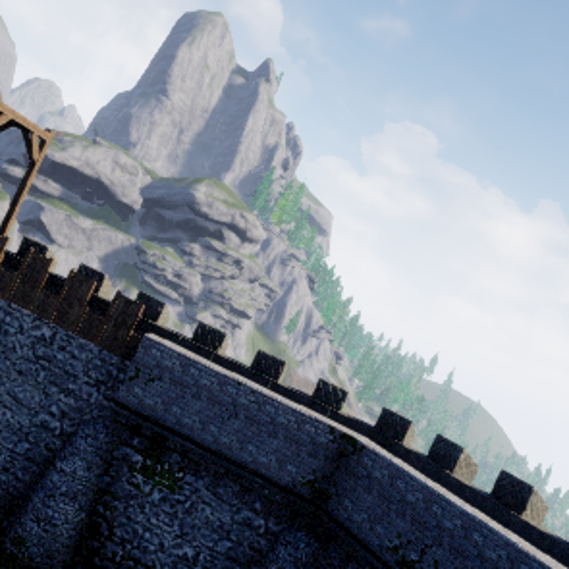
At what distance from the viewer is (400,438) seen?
24.4m

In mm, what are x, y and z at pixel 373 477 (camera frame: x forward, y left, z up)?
(19308, -2848, -6206)

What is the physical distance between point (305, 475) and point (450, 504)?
5.46 meters

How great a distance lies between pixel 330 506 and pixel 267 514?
2.42 meters

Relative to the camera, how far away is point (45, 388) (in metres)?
23.0

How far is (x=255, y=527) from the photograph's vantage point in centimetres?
2129

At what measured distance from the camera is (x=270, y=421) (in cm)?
2113

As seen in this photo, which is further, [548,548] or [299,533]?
[299,533]

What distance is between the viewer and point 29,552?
20623 mm

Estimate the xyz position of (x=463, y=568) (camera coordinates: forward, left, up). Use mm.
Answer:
(15958, -4774, -7570)

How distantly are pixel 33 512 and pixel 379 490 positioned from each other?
11.9 m

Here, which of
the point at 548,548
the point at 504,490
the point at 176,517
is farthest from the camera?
the point at 176,517

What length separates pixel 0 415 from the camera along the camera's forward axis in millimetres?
23126

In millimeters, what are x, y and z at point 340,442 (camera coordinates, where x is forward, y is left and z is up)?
(20712, -1932, -5458)

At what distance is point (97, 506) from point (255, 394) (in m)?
7.29

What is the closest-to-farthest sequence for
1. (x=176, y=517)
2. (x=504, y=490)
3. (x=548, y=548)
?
(x=548, y=548) → (x=504, y=490) → (x=176, y=517)

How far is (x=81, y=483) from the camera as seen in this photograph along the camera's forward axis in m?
21.5

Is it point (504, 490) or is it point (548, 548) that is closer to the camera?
point (548, 548)

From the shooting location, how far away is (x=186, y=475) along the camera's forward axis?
861 inches

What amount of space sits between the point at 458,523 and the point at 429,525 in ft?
3.12

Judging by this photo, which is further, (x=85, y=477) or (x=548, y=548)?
(x=85, y=477)

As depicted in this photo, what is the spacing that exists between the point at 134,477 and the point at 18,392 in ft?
18.1

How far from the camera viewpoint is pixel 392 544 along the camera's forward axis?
17.8 meters
